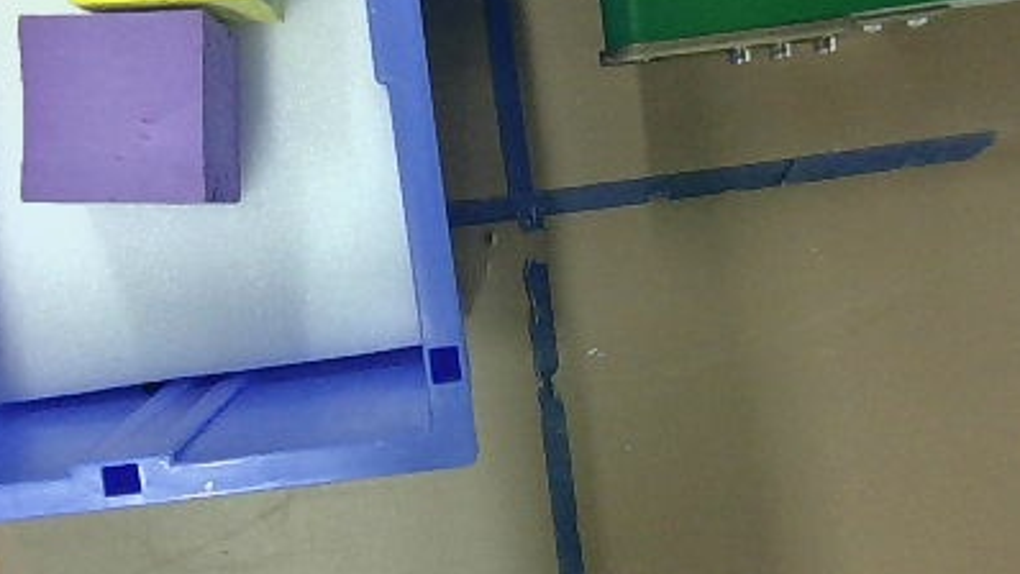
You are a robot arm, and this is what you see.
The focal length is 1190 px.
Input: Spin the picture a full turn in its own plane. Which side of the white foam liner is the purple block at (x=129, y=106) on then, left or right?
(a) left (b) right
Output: (a) left
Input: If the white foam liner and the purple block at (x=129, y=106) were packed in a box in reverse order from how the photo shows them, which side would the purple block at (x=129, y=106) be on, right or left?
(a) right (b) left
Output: (a) right
